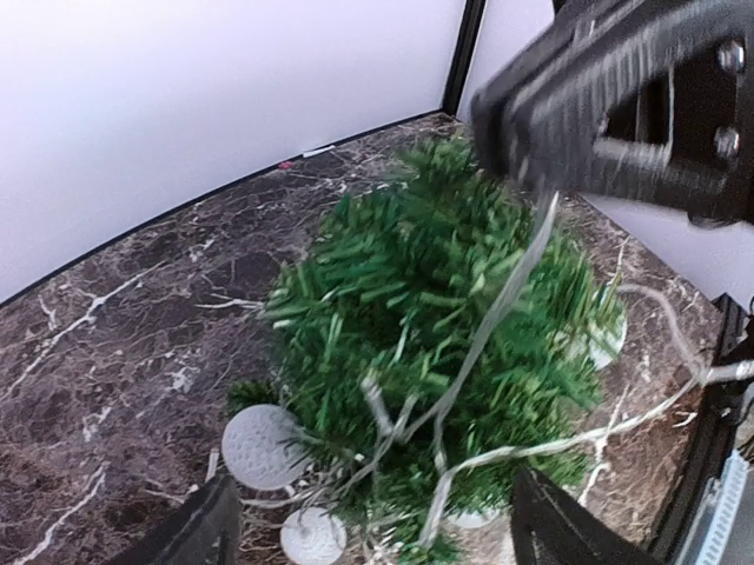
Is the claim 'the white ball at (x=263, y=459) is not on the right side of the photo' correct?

yes

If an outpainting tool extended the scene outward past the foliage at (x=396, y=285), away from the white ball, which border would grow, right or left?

right

